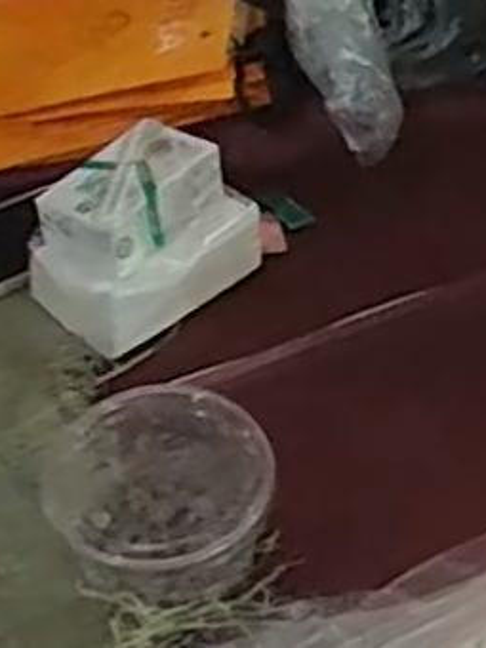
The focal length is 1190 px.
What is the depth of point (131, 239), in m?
0.76
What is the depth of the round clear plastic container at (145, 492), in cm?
62.9
